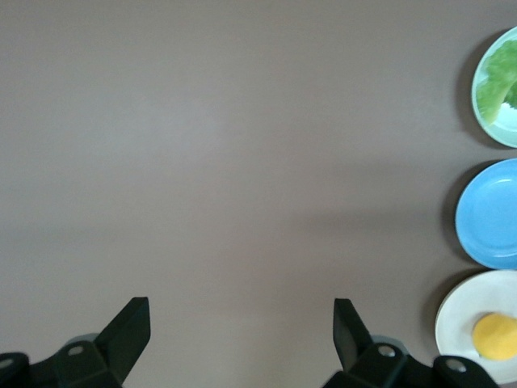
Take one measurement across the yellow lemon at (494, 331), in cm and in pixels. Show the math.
Real size ≈ 7.9 cm
Edges: (494, 313), (494, 360)
Size in the image = 360 - 313 = 47 px
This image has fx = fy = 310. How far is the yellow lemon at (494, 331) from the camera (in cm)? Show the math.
Depth = focal length * real size / size in the image = 310 * 7.9 / 47 = 52.1 cm
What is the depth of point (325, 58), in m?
0.528
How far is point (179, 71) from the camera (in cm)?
53.9
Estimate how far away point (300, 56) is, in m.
0.529
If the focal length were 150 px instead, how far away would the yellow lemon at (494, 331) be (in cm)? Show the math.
Depth = focal length * real size / size in the image = 150 * 7.9 / 47 = 25.2 cm
